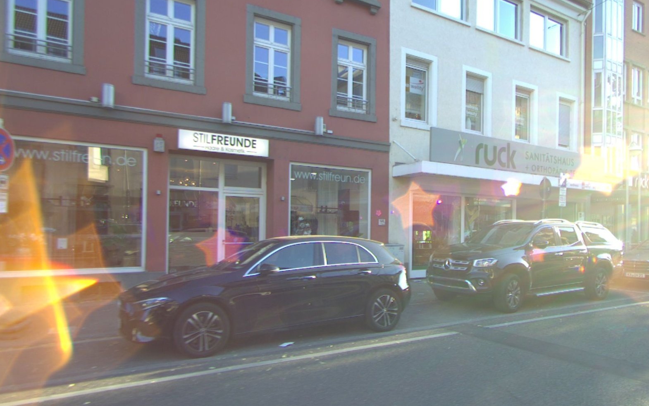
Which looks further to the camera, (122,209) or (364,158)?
(122,209)

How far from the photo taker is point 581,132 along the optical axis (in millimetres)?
15974

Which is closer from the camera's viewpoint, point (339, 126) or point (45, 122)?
point (45, 122)

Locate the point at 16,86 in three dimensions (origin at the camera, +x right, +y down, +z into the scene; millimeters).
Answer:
(-5663, -2057, 7820)

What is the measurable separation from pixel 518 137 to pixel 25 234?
14.6m

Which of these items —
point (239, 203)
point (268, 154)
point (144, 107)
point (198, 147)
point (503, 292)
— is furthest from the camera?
point (239, 203)

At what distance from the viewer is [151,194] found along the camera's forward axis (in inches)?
345

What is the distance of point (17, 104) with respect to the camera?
7748mm

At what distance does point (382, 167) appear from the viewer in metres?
11.5

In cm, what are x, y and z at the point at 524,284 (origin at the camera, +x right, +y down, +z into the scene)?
(401, 157, 795)

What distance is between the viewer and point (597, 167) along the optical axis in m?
14.5

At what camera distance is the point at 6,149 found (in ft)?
20.5

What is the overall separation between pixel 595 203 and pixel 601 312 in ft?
37.9

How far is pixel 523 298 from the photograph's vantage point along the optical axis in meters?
8.56

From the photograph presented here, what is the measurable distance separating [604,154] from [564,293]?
11.2 meters

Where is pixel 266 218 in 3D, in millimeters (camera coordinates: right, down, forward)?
(-1443, 360, 10185)

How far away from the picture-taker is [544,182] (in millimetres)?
11629

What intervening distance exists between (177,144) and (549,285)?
8440 mm

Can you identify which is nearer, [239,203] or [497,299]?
[497,299]

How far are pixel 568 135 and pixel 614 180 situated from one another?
2.88 meters

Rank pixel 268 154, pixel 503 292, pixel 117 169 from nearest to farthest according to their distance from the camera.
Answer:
pixel 503 292
pixel 268 154
pixel 117 169

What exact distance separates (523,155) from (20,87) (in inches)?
502

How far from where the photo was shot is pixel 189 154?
965 cm
